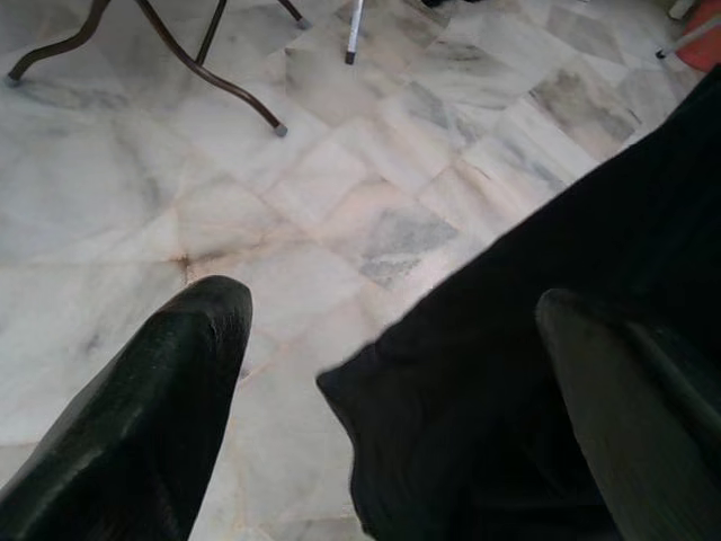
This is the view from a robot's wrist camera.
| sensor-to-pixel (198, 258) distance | 820 mm |
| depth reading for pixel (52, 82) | 964 mm |
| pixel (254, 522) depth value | 632 mm |
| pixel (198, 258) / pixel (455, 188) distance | 569 mm |
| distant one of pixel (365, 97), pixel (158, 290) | pixel (365, 97) |
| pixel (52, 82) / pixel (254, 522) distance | 969 mm |
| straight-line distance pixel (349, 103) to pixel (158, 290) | 629 mm |
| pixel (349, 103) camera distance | 1099 mm |
